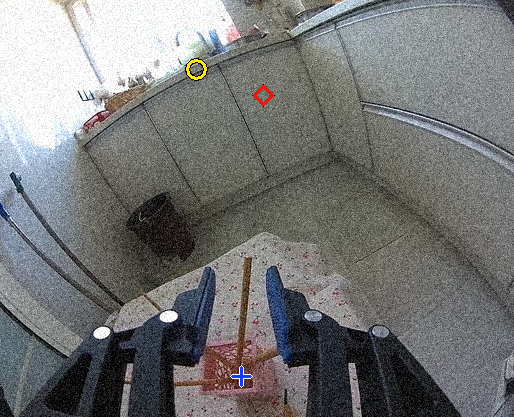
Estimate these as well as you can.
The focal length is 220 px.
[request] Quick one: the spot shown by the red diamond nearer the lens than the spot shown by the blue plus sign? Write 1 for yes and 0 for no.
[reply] 0
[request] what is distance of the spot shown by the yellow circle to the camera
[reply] Looks like 85.4 cm.
